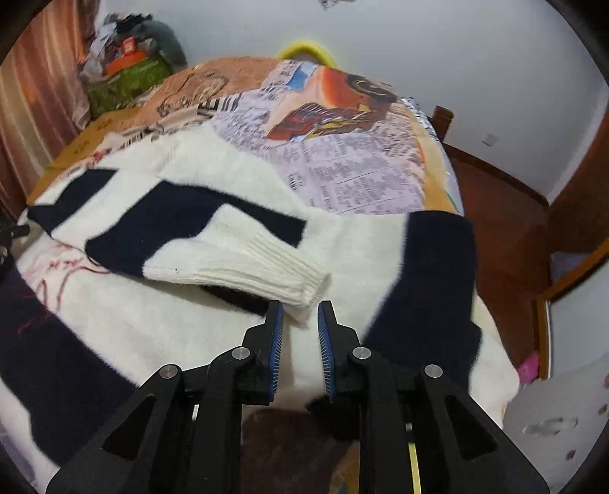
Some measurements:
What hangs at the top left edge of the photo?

A striped curtain

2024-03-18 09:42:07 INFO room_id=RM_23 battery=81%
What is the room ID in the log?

RM_23

Looking at this photo, what's the depth of the ribbed white cuff at <289, 281>? Roughly is fine.

Around 146 mm

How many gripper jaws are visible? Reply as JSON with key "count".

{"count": 2}

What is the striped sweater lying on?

A printed bedcover

